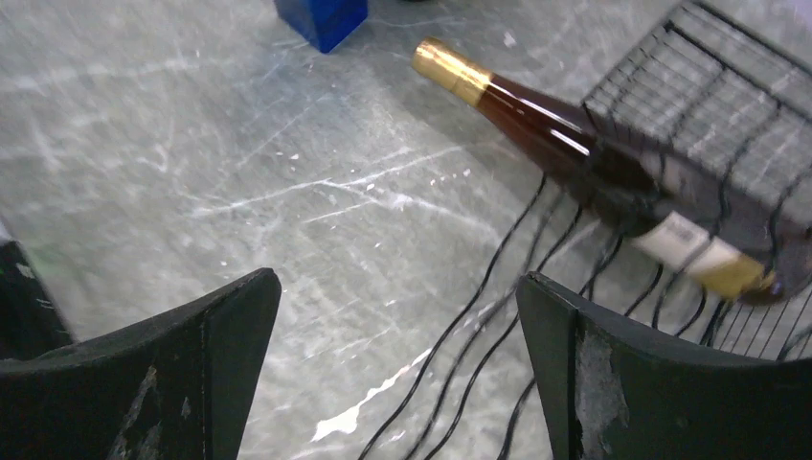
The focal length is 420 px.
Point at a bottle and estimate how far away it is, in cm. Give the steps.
Location: (649, 192)
Endpoints: (588, 206), (634, 129)
Size in pixels = √((634 - 588)² + (206 - 129)²) = 90 px
True size ≈ 6.2 cm
Distance = focal length · true size / size in pixels = 420 · 6.2 / 90 = 28.9 cm
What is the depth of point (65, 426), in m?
0.060
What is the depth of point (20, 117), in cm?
33.3
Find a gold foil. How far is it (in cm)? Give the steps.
Location: (440, 64)
Endpoints: (417, 50), (484, 90)
Size in pixels = √((484 - 417)² + (90 - 50)²) = 78 px
True size ≈ 6.0 cm
Distance = focal length · true size / size in pixels = 420 · 6.0 / 78 = 32.3 cm
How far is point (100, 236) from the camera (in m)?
0.322
